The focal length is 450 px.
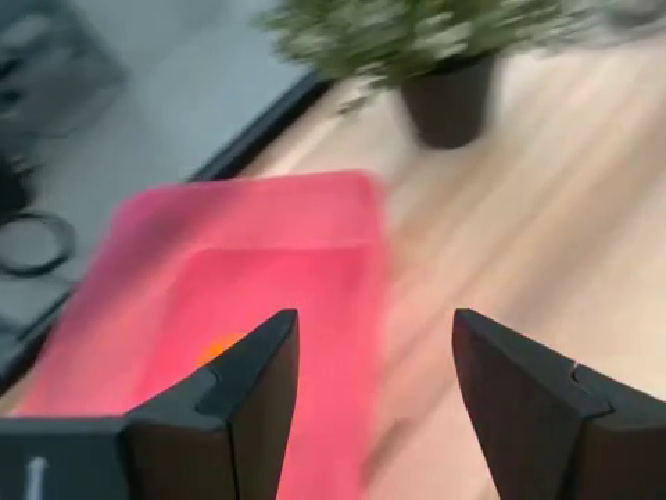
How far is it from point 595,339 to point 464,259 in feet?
0.300

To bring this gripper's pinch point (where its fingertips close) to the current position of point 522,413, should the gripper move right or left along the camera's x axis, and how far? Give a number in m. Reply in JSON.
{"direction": "right", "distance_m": 0.020}

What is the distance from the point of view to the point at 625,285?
257 millimetres

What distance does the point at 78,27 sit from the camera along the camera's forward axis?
7.679 feet

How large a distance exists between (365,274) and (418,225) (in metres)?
0.056

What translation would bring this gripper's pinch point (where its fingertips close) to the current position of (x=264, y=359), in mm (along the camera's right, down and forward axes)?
(-23, -1, -31)

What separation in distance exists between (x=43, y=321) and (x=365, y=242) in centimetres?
26.1

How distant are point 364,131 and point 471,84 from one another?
12.1cm

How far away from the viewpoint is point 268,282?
0.332m

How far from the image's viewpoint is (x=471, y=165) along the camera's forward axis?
0.339 metres

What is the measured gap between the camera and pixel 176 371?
31.9cm

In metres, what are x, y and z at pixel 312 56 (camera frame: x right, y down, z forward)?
(-0.012, -0.113, 0.262)

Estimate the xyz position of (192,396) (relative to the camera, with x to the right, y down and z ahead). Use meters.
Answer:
(-0.021, 0.021, 0.066)

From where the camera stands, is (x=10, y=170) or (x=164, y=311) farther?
(x=10, y=170)

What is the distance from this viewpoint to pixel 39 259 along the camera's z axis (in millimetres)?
1769

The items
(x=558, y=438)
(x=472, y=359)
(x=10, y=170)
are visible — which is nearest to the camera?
(x=558, y=438)

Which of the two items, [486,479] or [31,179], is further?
[31,179]

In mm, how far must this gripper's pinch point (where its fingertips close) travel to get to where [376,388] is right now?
176

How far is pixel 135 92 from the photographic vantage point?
235.3 cm

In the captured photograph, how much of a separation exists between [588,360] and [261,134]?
0.306 meters

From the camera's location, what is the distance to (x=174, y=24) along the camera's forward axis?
269.2cm

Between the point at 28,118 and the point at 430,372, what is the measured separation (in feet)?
9.710

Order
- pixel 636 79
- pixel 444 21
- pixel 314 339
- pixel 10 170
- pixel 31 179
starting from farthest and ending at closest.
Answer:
pixel 31 179, pixel 10 170, pixel 636 79, pixel 314 339, pixel 444 21

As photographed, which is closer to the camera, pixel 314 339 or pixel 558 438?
pixel 558 438

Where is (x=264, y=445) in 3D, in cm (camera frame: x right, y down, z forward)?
(-1.1, 3.3, 7.5)

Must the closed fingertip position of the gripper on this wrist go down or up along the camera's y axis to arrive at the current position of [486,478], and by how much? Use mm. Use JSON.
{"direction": "down", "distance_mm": 99}

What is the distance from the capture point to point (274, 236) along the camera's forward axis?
33.5 cm
